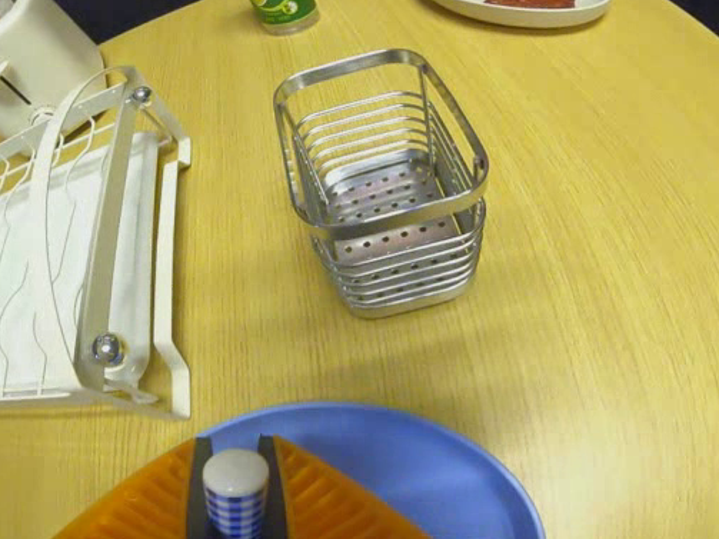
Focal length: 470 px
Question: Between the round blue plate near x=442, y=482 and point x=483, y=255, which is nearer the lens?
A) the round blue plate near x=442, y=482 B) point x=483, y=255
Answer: A

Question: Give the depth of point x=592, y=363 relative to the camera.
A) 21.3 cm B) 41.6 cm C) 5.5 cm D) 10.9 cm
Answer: A

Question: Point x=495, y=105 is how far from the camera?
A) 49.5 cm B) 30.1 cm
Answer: B

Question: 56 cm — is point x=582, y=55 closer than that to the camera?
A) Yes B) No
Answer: A

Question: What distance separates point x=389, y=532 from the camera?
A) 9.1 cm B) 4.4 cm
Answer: A

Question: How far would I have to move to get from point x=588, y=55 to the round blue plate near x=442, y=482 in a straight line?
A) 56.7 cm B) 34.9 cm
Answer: B

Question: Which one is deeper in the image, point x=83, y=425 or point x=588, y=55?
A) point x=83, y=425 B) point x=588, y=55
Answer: B

